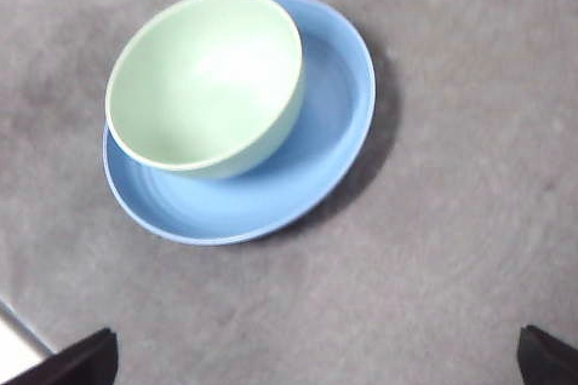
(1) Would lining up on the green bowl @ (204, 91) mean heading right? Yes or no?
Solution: no
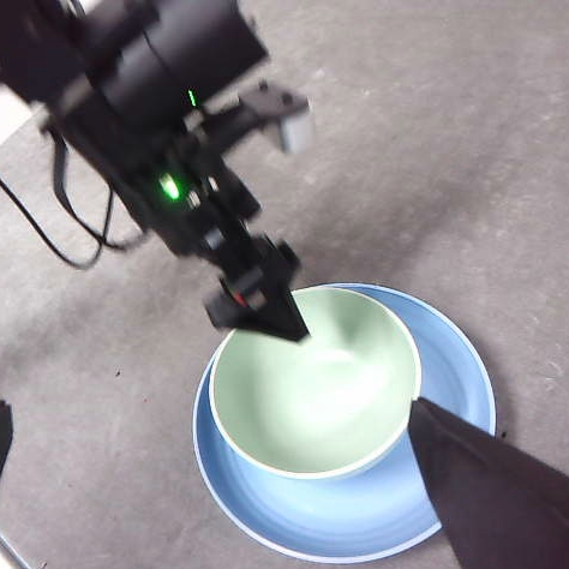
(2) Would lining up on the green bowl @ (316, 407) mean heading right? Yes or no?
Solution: yes
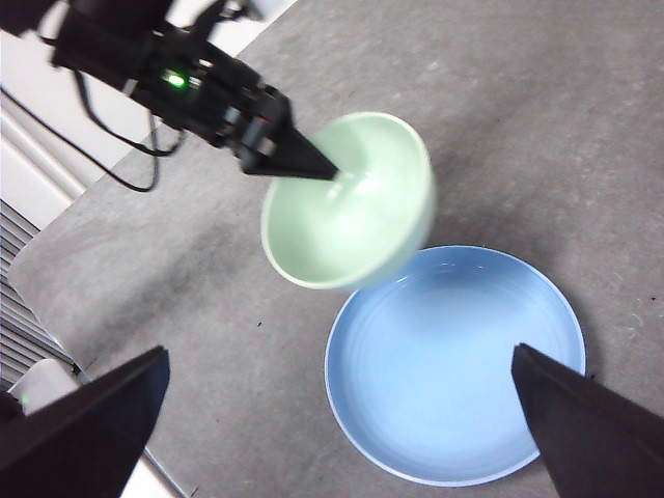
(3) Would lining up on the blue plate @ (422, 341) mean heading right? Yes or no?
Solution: yes
